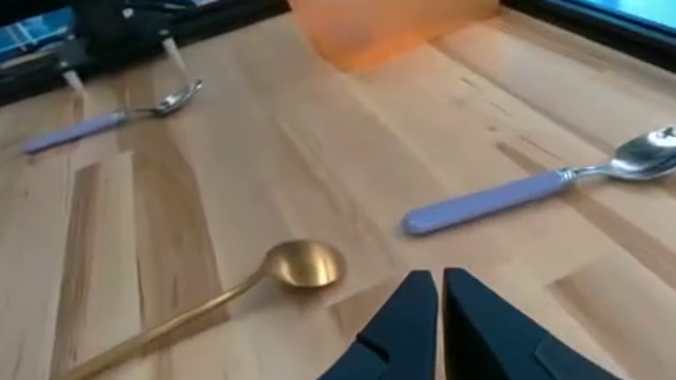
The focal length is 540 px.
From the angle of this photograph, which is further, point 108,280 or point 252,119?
point 252,119

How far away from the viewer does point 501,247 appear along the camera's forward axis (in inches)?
10.26

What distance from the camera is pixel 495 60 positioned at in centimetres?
42.3

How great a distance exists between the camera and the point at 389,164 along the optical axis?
34.3 cm

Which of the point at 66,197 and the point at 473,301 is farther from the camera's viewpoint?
the point at 66,197

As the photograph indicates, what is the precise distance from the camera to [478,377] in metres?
0.07

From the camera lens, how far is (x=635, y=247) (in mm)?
239

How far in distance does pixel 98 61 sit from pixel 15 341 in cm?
39.9

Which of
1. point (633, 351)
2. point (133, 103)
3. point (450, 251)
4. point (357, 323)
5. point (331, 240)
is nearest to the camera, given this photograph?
point (633, 351)

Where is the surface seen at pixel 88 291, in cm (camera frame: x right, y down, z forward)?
(-14.0, 5.7, 31.3)

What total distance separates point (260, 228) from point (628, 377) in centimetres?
20.7

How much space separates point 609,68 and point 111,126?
416mm

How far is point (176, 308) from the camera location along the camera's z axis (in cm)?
28.5

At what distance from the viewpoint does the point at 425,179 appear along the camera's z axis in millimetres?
320

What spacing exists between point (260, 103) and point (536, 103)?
0.744ft

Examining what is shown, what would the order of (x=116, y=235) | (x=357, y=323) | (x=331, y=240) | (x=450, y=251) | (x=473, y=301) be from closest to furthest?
(x=473, y=301) → (x=357, y=323) → (x=450, y=251) → (x=331, y=240) → (x=116, y=235)

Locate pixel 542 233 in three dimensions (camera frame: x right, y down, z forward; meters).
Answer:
(0.103, 0.022, 0.261)

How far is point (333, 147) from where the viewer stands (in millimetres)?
377

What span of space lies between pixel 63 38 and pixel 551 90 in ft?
1.96

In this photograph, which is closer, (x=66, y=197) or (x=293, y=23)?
(x=66, y=197)

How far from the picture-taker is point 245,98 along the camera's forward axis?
48.1cm

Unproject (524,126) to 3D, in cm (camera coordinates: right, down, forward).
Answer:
(12.2, -4.1, 34.1)

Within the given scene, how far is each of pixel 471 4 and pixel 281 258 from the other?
1.063ft
